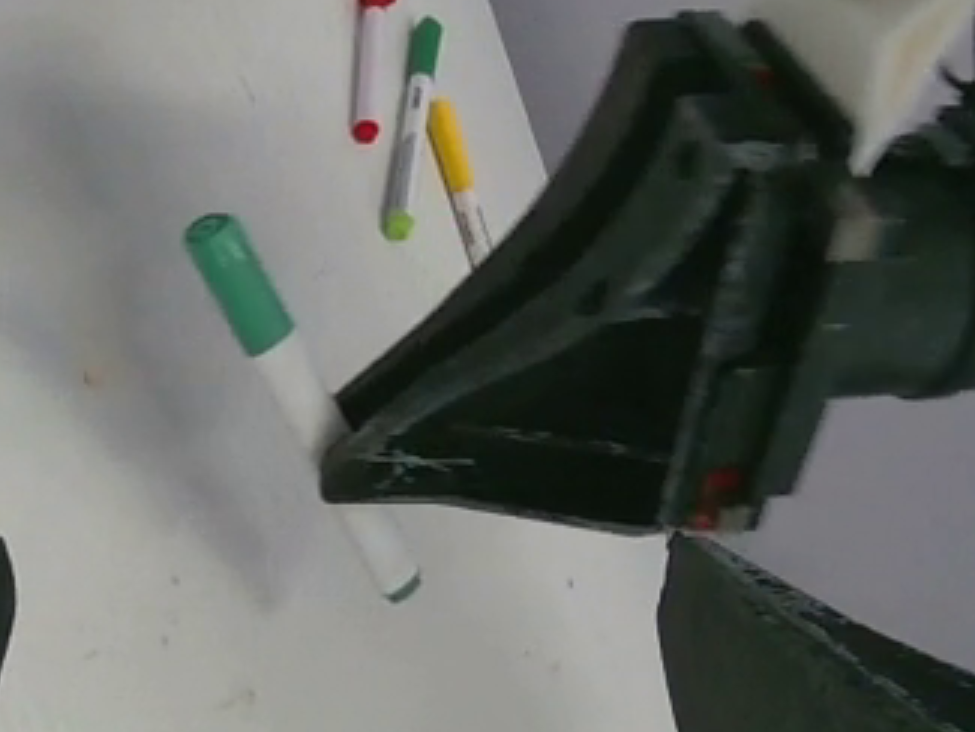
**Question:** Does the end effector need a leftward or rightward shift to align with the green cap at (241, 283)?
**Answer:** It's left for the green cap at (241, 283).

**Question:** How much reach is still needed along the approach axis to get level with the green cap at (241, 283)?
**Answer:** Looks like 96 millimeters.

